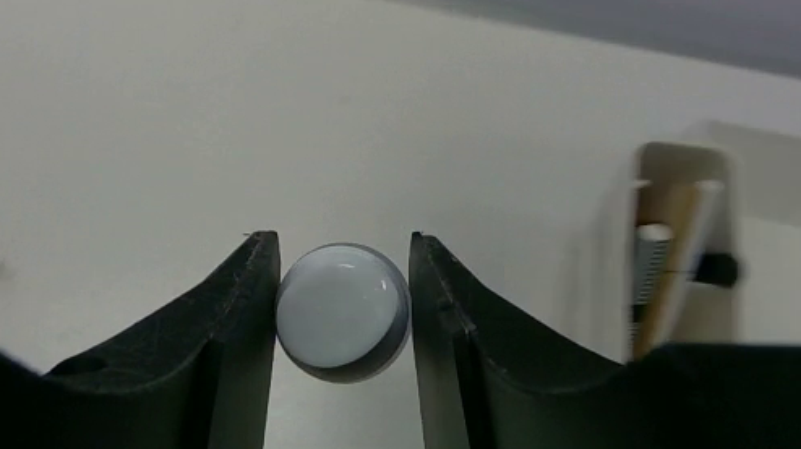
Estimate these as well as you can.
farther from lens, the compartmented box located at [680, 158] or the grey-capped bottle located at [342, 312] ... the compartmented box
